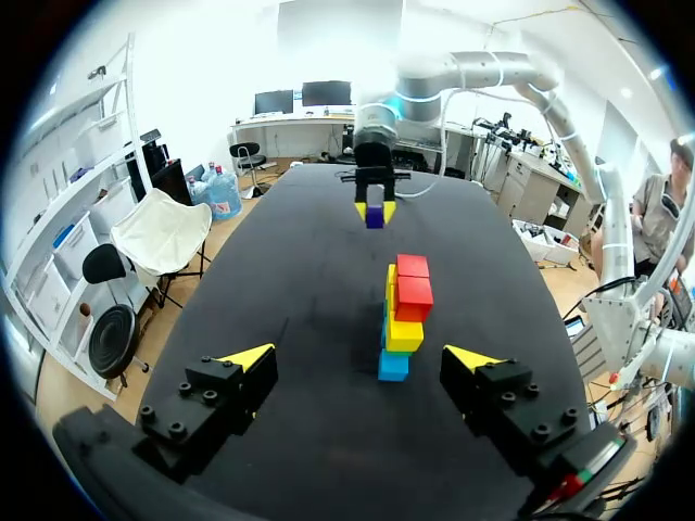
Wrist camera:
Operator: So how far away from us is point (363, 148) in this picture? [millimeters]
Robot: Approx. 372 mm.
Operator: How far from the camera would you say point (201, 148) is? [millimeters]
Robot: Approx. 1805 mm.
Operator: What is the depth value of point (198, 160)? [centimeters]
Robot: Approx. 181.1 cm.
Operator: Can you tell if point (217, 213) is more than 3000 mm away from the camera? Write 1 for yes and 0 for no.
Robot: 0
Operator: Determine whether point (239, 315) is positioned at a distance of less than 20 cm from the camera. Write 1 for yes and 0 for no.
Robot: 0
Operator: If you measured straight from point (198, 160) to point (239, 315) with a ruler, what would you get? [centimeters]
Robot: Approx. 246.3 cm.
